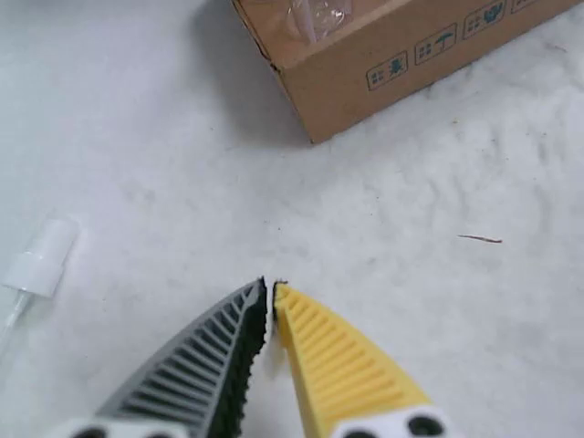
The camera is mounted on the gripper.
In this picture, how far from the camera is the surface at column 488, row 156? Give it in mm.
164 millimetres.
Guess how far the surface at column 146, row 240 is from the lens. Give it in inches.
8.0 inches.
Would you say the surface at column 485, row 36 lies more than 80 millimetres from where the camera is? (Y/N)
Y.
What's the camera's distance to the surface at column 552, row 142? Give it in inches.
6.2 inches.
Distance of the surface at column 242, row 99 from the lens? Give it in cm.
21.7 centimetres.
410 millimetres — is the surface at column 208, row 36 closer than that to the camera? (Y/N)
Y.
